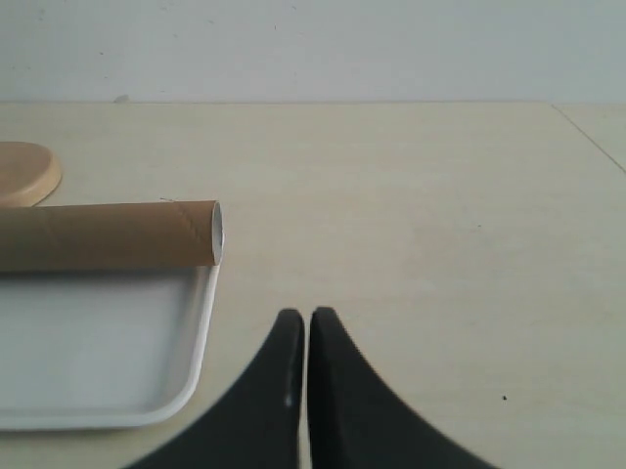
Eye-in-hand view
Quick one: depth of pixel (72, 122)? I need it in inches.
23.8 inches

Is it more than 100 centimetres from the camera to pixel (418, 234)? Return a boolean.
false

